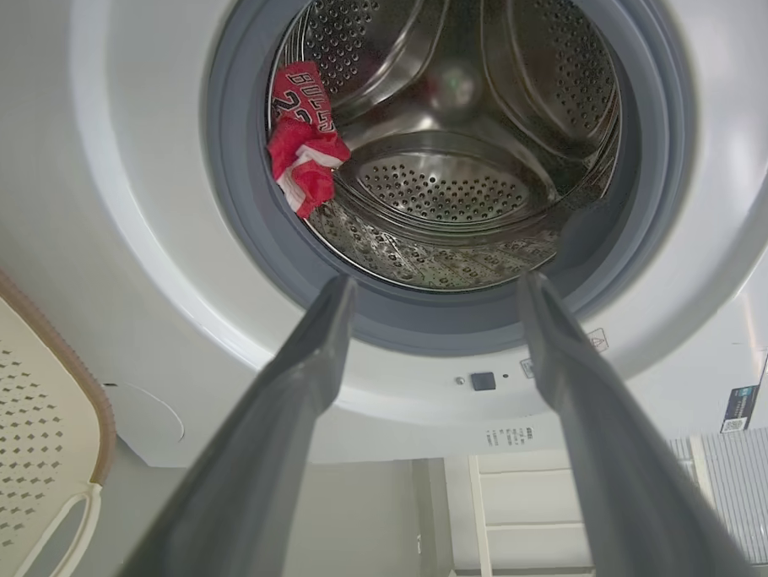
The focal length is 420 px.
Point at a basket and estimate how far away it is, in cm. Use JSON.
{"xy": [10, 417], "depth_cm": 36.7}
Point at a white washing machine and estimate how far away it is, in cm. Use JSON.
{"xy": [89, 73], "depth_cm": 27.4}
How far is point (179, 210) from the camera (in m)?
0.340
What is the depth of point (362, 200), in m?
0.750
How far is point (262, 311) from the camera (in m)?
0.391
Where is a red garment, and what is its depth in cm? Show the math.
Location: (306, 147)
Opposite edges: (276, 74), (325, 200)
Apparent size = √((325 − 276)² + (200 − 74)²) = 135 px
True size ≈ 12.3 cm
Depth = focal length × true size ÷ apparent size = 420 × 12.3 ÷ 135 = 38.3 cm
